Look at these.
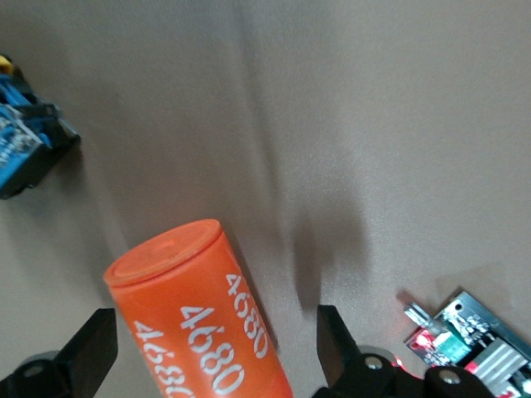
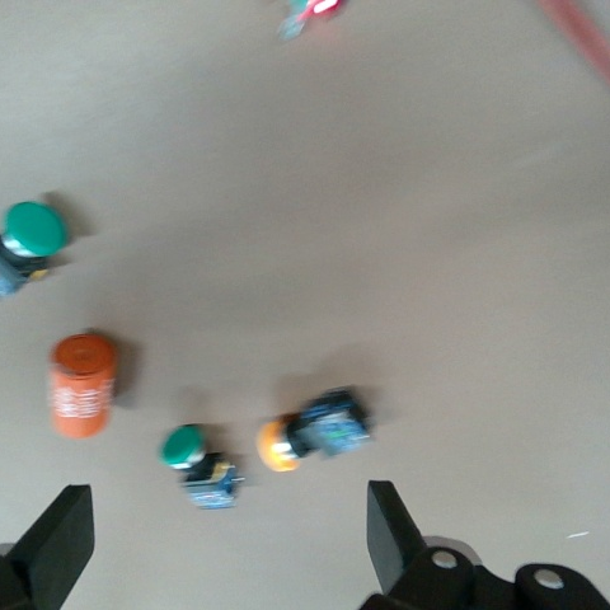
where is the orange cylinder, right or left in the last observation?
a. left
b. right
a
